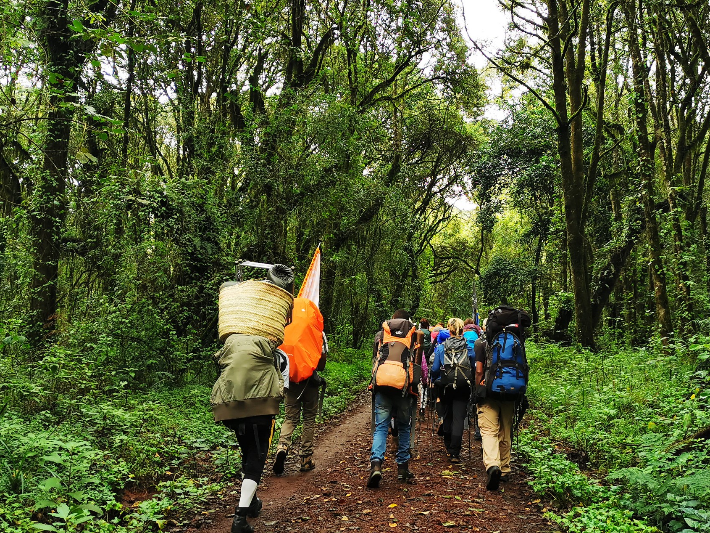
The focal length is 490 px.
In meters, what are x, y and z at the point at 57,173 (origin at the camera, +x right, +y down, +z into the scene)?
(-4.39, -1.37, 7.46)

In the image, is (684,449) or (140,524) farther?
(684,449)

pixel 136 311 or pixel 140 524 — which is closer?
pixel 140 524

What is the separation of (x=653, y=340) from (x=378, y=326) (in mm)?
15597

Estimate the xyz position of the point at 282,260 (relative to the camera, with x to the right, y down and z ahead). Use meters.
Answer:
(-1.75, -0.13, 11.86)

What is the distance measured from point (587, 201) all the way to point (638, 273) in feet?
20.1

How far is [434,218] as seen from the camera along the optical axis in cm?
3184

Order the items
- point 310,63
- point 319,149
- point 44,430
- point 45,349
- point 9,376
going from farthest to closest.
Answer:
1. point 310,63
2. point 319,149
3. point 45,349
4. point 9,376
5. point 44,430

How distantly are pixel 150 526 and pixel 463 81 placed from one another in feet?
67.3

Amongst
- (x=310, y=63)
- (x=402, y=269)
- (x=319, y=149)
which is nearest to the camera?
(x=319, y=149)

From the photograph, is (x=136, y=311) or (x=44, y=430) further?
(x=136, y=311)

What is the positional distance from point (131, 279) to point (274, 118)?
4.83 m

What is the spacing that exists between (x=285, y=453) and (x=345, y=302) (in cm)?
1431

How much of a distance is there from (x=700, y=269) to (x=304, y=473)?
39.7 ft

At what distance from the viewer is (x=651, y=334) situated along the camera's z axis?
536 inches

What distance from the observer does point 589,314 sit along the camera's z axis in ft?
42.1

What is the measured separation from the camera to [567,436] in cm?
702

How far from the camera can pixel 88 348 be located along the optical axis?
8057 millimetres

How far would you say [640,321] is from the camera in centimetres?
1658

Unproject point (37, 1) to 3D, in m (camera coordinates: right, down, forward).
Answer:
(-4.52, -3.76, 7.29)

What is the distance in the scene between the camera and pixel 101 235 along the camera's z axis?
9.03 meters

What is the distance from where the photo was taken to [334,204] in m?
13.3

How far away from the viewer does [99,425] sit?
5.82 metres
